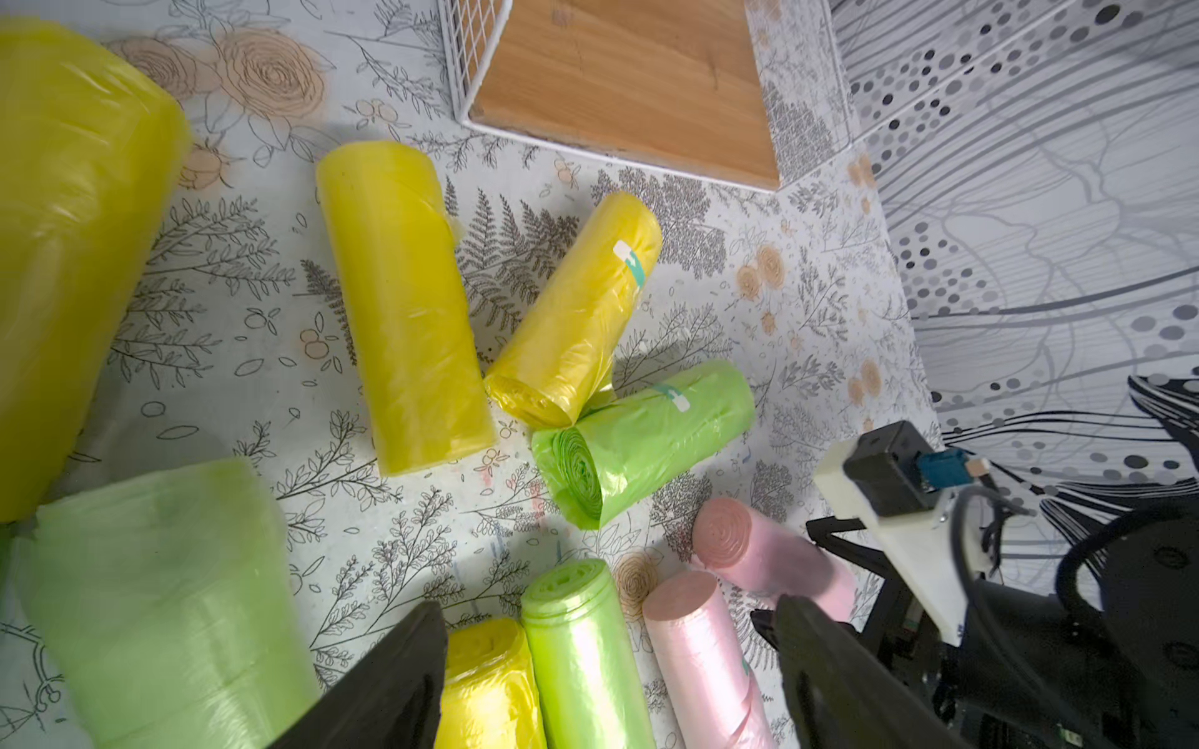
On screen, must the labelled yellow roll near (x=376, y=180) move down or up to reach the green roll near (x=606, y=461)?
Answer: down
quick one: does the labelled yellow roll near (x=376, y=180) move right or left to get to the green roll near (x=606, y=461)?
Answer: right
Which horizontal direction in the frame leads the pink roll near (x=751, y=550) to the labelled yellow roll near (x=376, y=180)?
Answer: left
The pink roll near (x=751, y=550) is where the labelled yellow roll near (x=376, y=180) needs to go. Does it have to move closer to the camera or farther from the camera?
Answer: farther
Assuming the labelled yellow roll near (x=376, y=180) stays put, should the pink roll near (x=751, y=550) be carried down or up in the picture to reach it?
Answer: up
